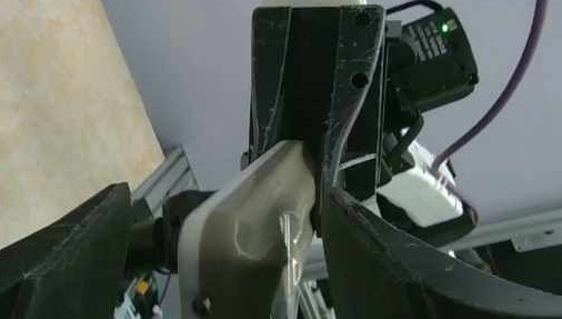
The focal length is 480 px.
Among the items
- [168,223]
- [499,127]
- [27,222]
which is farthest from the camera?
[499,127]

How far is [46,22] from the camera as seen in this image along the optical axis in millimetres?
571

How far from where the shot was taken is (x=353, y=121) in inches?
9.09

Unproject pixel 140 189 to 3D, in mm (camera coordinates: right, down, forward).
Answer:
(-207, 44, 690)

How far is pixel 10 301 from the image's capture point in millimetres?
68

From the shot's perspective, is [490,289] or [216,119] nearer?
[490,289]

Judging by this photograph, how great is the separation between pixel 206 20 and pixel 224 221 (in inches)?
28.70

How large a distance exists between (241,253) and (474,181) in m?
0.795

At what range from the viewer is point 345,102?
232 millimetres

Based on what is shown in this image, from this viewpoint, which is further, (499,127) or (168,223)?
(499,127)

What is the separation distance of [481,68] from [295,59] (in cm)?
60.7

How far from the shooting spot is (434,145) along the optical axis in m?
0.822

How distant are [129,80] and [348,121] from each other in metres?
0.608

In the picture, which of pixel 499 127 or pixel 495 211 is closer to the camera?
pixel 499 127

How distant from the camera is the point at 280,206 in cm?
14.1

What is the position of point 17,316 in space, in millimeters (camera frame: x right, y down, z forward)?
(-40, 24, 70)

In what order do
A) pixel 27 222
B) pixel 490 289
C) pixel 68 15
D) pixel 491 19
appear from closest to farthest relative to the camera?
pixel 490 289, pixel 27 222, pixel 68 15, pixel 491 19

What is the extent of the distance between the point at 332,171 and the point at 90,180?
449 millimetres

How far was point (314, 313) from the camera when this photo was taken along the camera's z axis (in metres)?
1.406

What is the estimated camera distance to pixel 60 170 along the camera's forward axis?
1.730 ft

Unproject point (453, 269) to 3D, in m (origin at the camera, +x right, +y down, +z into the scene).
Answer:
(0.031, 0.020, 0.091)

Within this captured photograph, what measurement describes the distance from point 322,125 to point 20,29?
452 mm

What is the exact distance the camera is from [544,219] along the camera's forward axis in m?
0.838
